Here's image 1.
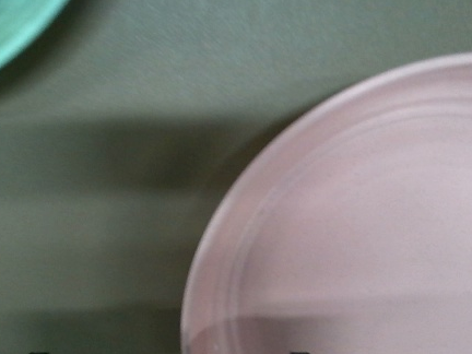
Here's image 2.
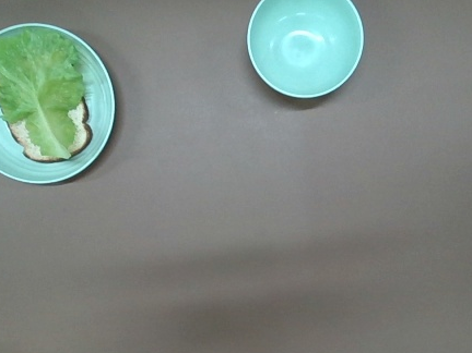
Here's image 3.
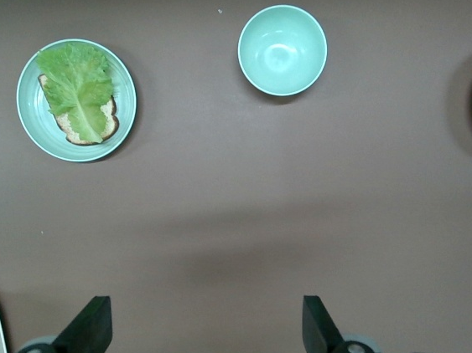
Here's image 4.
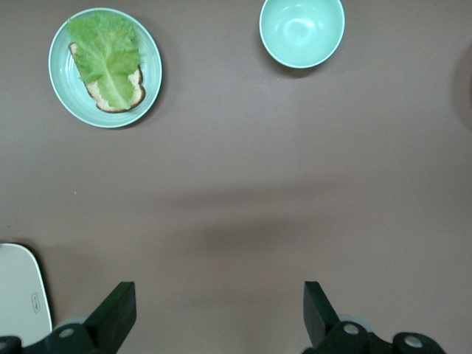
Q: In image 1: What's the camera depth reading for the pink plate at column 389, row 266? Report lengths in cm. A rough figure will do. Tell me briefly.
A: About 18 cm.
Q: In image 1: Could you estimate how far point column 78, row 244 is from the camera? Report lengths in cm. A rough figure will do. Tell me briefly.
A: That's 17 cm.
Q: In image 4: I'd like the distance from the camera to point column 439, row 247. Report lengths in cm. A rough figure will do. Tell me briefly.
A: Point column 439, row 247 sits about 56 cm away.
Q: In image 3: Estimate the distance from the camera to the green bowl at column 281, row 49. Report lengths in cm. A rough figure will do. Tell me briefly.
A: I'd estimate 53 cm.
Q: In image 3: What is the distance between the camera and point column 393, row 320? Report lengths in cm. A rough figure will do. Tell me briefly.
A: Estimated at 58 cm.
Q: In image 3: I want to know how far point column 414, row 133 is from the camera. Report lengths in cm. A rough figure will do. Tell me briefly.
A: Looks like 56 cm.
